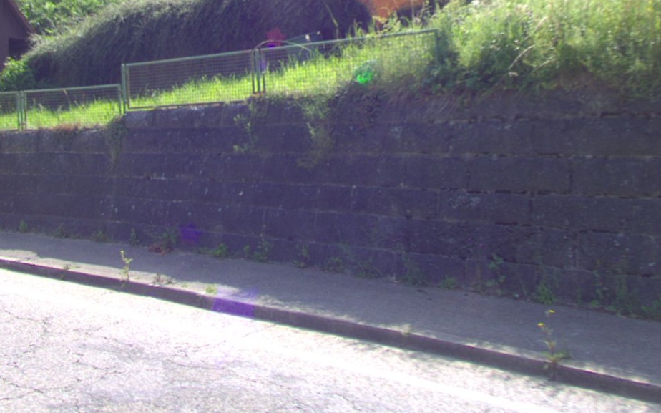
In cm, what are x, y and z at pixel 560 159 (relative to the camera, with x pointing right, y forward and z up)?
(188, 625, 39)

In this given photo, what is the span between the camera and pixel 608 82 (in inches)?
241

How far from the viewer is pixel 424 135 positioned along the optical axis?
22.8 feet

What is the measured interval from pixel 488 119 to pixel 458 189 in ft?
2.20

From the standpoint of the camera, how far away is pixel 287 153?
783 centimetres

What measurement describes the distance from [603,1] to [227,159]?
419 cm

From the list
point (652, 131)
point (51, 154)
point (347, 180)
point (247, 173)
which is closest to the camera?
point (652, 131)

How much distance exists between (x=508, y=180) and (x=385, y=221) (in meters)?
1.28

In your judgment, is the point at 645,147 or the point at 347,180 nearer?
the point at 645,147

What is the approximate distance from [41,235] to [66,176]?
86 cm

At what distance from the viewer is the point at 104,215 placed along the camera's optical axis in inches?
364

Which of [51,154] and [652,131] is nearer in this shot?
[652,131]

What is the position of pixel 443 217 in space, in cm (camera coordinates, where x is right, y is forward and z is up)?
(101, 679, -9)

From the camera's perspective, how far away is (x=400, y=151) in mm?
7119

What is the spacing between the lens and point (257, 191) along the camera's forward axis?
26.1 feet

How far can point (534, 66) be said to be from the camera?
644cm

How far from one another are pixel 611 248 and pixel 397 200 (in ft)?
6.14

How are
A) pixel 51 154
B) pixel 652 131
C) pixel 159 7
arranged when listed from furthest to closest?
pixel 159 7
pixel 51 154
pixel 652 131

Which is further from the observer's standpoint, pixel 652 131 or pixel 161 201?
pixel 161 201

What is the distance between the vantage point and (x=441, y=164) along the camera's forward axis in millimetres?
6851

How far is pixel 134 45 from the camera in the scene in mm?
13551

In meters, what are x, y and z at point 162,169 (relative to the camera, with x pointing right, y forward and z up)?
(-2.11, 8.79, 0.44)

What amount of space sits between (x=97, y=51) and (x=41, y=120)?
12.2ft
